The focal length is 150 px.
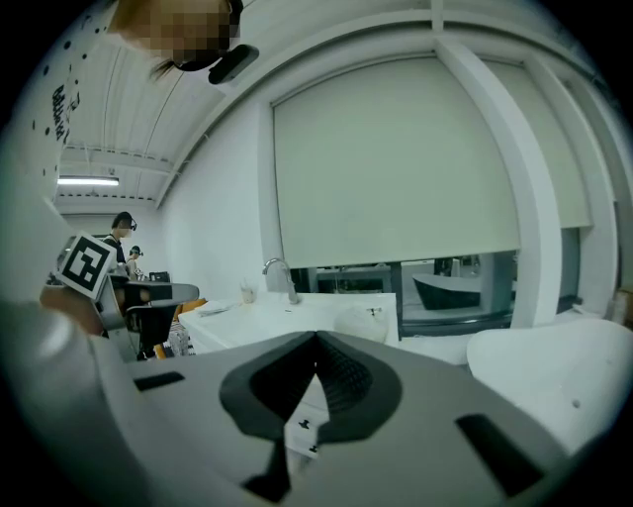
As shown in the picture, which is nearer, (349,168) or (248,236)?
(349,168)

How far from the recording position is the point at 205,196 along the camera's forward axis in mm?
1270

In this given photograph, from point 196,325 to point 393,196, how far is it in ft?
3.724

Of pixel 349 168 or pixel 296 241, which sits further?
pixel 296 241

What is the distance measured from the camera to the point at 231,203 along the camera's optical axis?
1.049m

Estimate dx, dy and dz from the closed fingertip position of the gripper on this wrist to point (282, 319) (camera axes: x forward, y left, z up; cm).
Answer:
(53.2, 15.2, -22.9)

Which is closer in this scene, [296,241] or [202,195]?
[296,241]

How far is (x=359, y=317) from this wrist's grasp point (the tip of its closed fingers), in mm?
362

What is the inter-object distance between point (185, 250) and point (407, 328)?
8.336 feet

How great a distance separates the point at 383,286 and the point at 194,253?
81.20 inches

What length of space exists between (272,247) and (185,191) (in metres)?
1.816

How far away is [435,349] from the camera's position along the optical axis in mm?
642

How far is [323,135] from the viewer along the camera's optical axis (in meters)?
0.860

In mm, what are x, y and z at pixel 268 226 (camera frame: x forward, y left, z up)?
(992, 338, 210)

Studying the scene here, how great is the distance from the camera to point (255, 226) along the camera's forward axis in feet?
3.080

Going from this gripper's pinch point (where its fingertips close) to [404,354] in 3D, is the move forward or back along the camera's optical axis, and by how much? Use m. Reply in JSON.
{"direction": "back", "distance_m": 0.040}

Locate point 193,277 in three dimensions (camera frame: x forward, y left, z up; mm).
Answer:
(1517, 1521, -255)

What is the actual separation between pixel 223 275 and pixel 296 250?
0.713m

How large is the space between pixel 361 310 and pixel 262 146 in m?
1.265

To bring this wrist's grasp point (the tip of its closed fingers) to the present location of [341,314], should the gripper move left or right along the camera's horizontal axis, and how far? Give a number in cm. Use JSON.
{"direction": "right", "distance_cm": 8.5}

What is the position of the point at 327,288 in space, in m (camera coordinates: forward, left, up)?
(1.552, -0.107, -0.335)

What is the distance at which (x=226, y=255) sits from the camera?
111.9 cm

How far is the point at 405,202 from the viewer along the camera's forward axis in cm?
69.9

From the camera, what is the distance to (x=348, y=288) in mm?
1453

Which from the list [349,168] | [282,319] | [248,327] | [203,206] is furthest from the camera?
[203,206]

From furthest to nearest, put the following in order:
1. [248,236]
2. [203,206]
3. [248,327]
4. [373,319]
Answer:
[203,206]
[248,236]
[248,327]
[373,319]

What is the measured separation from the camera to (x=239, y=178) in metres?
0.996
